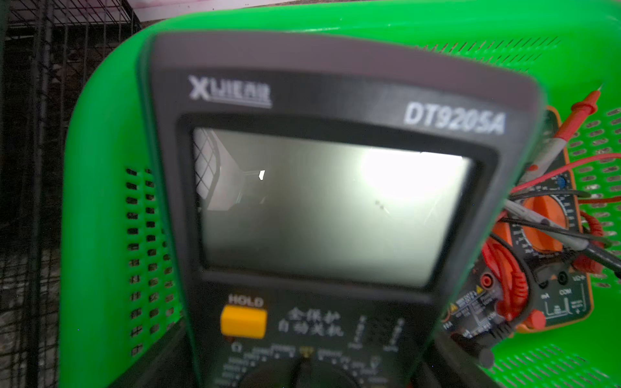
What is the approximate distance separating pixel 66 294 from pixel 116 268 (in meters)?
0.017

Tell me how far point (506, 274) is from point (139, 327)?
0.729ft

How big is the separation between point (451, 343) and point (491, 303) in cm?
12.0

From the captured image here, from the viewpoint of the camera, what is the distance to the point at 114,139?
0.336 ft

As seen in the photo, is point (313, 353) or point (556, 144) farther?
point (556, 144)

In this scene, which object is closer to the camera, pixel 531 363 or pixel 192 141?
pixel 192 141

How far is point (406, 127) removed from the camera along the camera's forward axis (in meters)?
0.044

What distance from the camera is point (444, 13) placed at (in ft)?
0.394

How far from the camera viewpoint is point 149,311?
0.118 m

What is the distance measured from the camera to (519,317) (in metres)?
0.132

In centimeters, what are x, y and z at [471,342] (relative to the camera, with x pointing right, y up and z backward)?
(10.7, -8.8, -13.7)

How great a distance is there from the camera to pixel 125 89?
0.338ft

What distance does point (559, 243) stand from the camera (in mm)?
162

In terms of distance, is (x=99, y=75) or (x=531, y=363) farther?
(x=531, y=363)

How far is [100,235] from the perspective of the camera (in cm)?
9.7

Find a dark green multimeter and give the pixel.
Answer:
[336, 201]

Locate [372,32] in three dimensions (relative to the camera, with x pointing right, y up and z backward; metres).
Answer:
(0.038, 0.082, -0.118)

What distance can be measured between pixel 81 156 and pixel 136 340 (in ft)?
0.277
